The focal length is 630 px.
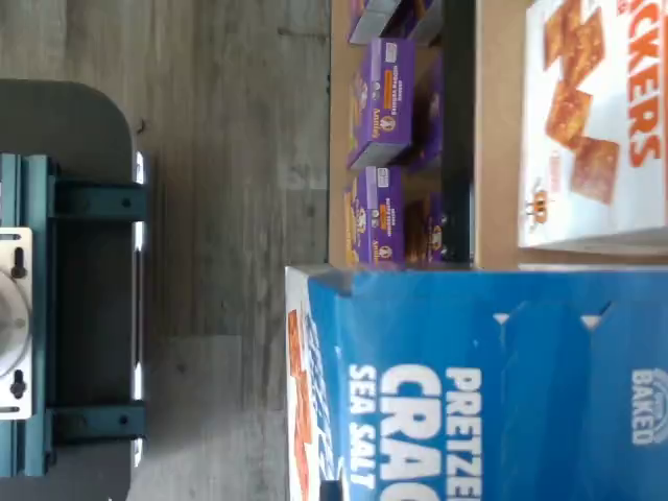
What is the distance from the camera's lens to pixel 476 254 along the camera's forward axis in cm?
36.1

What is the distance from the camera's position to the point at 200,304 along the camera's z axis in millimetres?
1037

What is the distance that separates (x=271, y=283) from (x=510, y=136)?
0.73m

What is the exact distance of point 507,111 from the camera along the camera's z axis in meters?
0.37

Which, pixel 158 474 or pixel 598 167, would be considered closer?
pixel 598 167

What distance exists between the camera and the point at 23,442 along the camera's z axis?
617 mm

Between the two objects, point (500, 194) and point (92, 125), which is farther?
point (92, 125)

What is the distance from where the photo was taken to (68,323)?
0.69 m

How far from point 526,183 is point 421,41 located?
732mm

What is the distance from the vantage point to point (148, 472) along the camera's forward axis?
39.83 inches

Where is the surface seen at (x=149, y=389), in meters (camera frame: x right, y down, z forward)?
(-0.311, 0.206, 1.017)

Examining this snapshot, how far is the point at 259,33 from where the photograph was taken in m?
1.07

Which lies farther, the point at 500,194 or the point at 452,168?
the point at 452,168

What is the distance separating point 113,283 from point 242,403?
16.12 inches

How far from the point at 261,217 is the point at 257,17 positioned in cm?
34.1

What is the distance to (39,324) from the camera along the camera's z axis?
2.053ft

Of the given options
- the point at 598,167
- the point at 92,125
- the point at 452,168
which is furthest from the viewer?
the point at 92,125

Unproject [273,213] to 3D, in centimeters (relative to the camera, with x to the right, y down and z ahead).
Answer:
(-11.7, -8.2, 106.4)

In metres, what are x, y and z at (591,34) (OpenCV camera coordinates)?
(0.114, -0.104, 0.290)

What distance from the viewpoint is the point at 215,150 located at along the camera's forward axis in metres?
1.05

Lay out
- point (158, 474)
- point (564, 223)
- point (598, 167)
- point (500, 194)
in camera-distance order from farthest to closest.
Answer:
point (158, 474) > point (500, 194) > point (564, 223) > point (598, 167)

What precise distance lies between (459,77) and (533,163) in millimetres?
87

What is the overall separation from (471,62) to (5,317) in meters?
0.48
